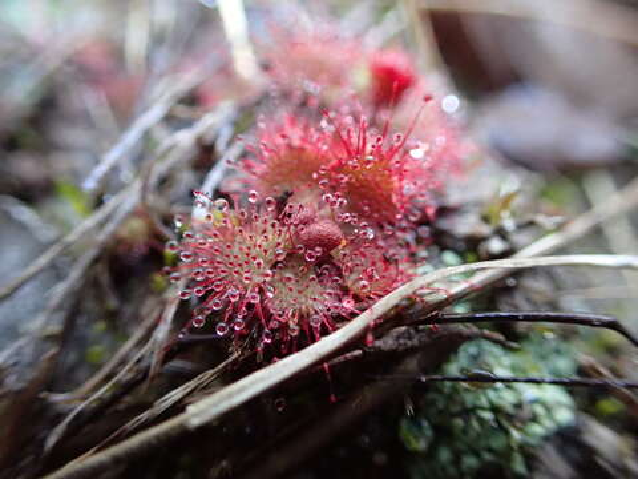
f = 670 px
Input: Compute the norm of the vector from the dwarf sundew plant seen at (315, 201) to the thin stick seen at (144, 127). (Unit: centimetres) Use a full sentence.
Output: The segment joining the dwarf sundew plant seen at (315, 201) and the thin stick seen at (144, 127) has a length of 2.1 cm.
